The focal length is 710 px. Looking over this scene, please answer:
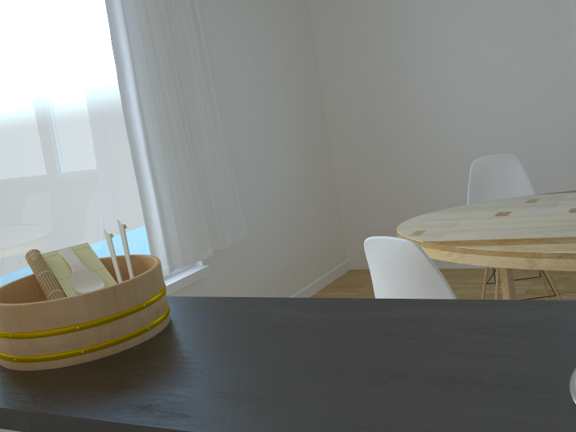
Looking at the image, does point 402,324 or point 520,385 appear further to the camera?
point 402,324

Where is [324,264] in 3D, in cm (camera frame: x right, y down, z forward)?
(27, 35, 523)

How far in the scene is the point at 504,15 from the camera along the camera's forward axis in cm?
450

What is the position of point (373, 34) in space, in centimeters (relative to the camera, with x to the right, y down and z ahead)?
(62, -130, 499)

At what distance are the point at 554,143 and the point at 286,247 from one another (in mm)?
1893

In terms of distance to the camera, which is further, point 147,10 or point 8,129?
point 147,10

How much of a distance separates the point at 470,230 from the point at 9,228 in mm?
1965

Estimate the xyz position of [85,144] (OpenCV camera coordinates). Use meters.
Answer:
(-0.98, -0.35, 3.47)

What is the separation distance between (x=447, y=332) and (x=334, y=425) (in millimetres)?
359

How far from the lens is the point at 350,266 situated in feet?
18.2

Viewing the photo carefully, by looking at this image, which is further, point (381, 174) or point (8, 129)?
point (381, 174)

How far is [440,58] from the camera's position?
15.7ft

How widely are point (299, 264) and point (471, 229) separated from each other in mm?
2030

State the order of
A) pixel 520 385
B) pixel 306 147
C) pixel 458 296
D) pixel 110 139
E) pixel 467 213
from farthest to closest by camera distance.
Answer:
pixel 306 147
pixel 458 296
pixel 110 139
pixel 467 213
pixel 520 385

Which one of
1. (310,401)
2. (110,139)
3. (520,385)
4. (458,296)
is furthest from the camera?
(458,296)

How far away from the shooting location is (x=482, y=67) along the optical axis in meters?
4.66

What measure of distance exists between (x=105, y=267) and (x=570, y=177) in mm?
3598

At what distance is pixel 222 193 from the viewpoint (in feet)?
13.4

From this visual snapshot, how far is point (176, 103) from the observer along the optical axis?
147 inches

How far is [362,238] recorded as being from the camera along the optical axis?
17.8ft

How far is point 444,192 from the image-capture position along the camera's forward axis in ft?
16.4

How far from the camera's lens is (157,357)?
4.74 feet

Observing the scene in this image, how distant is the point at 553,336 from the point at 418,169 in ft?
12.8
